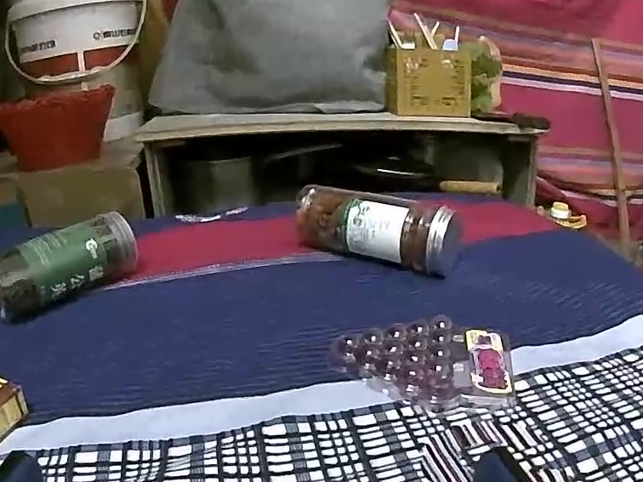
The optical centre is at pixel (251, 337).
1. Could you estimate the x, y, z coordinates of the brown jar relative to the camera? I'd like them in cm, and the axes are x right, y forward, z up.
[12.5, 41.5, 6.2]
